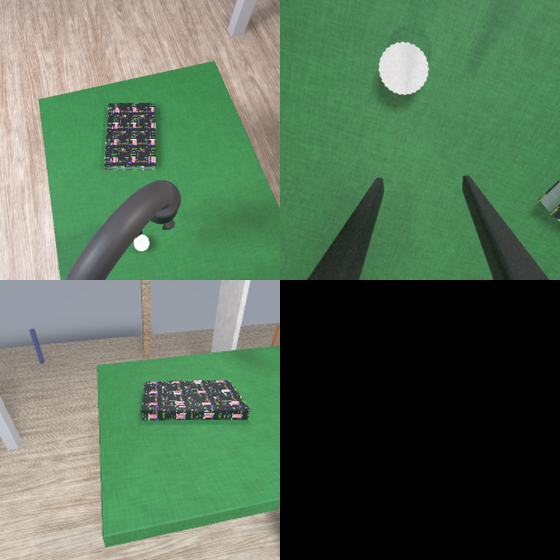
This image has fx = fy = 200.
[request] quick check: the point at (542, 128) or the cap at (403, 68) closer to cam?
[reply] cap at (403, 68)
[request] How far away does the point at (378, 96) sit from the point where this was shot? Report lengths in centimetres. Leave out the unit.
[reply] 20.6
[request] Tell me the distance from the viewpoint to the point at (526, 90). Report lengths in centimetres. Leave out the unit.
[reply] 20.4
